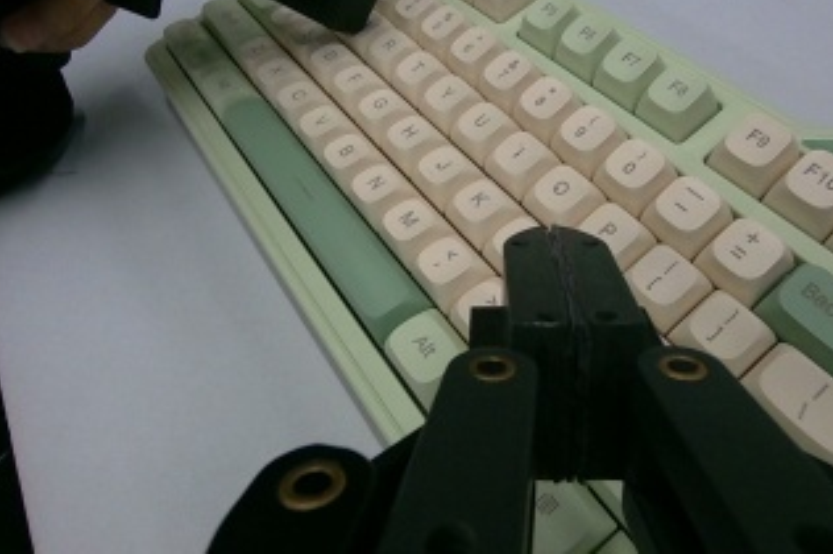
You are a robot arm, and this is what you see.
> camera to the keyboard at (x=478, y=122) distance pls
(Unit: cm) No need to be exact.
It's about 18 cm away.
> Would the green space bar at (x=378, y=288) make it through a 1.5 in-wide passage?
yep
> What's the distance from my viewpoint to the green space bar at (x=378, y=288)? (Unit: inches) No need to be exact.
Roughly 6 in.
